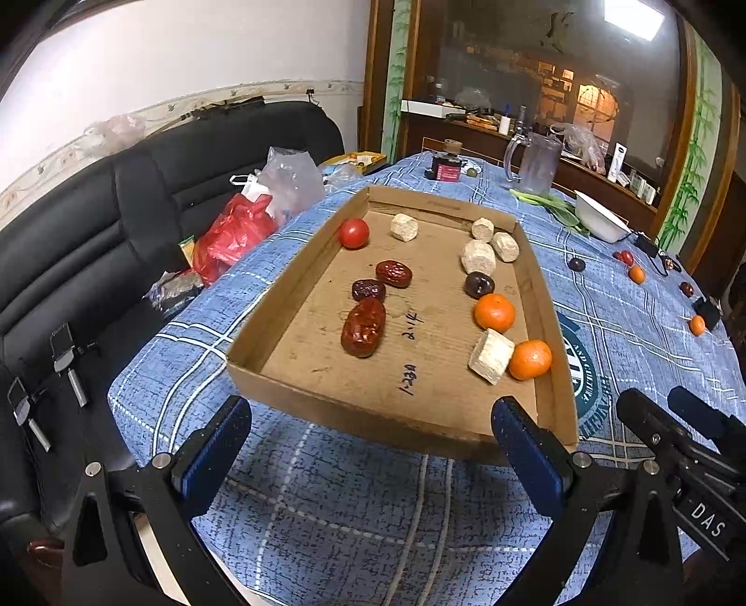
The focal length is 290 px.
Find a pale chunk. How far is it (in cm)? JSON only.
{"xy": [490, 356], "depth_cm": 17.2}
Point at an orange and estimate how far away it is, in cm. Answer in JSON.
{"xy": [493, 310], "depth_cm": 20.8}
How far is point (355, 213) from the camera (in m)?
0.32
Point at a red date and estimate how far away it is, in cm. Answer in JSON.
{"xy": [366, 318], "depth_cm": 18.6}
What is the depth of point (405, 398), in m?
0.17
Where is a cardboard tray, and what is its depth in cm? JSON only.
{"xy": [288, 361], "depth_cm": 18.8}
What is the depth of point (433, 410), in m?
0.17
